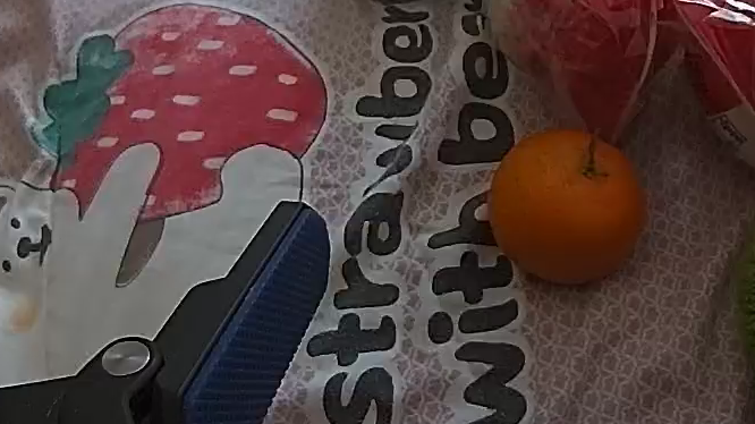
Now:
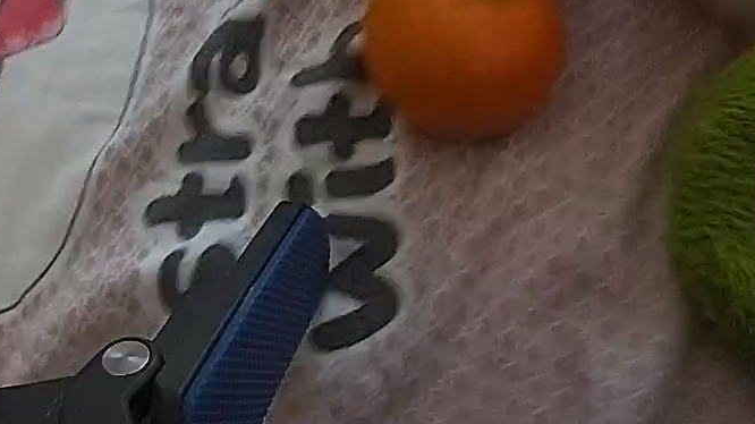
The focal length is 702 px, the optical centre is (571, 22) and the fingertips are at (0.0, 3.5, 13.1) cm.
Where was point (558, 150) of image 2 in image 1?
[643, 288]
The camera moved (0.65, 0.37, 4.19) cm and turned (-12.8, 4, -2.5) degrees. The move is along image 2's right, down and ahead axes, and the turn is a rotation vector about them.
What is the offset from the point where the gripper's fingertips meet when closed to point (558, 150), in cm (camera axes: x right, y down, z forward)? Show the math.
Match in image 1: (643, 288)
Lens distortion: too large to triangulate
Estimated depth: about 13.0 cm
Right of the camera = (x - centre x) * depth / focal length = (558 - 571) * 13.0 / 702 = -0.2 cm
Down from the camera = (y - centre y) * depth / focal length = (150 - 22) * 13.0 / 702 = 2.4 cm
Offset = (right, down, depth) - fingertips = (-0.2, 2.4, 13.0) - (0.0, 3.5, 13.1) = (-0.2, -1.1, -0.1) cm
If I closed now, would that point be between the fingertips? maybe
